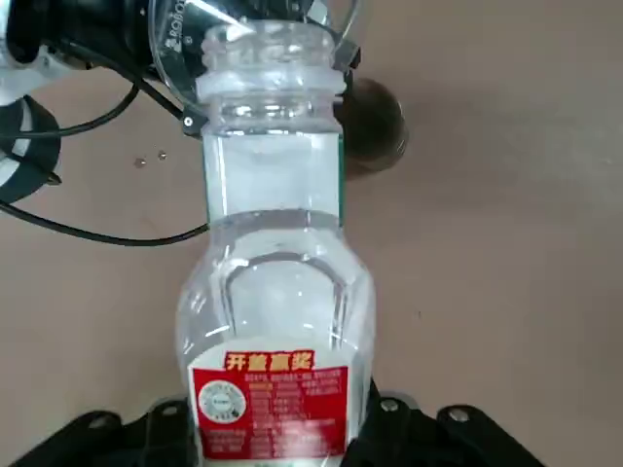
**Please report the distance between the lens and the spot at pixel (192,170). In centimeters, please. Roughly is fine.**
61

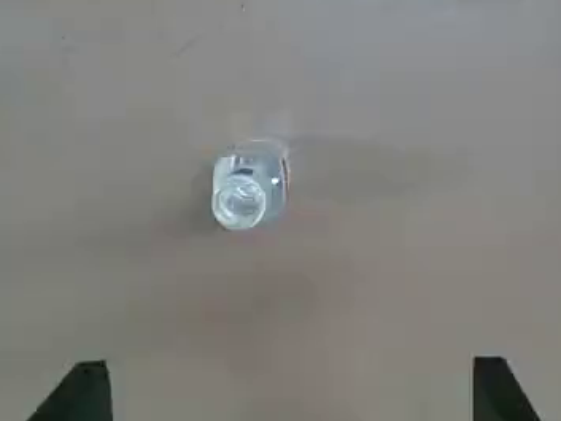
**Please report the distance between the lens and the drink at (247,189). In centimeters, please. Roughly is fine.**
50

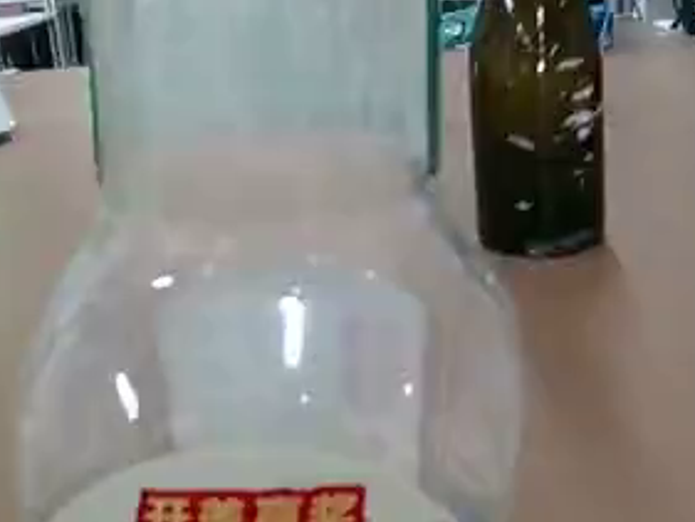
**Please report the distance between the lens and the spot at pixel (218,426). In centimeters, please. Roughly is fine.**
9

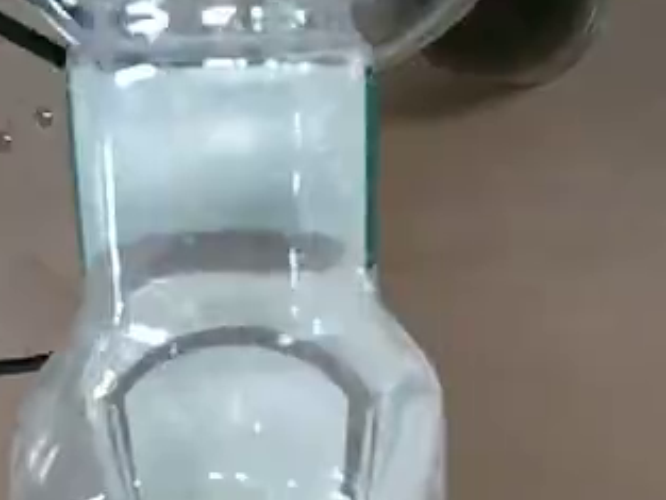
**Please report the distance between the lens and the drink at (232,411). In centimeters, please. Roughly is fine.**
10

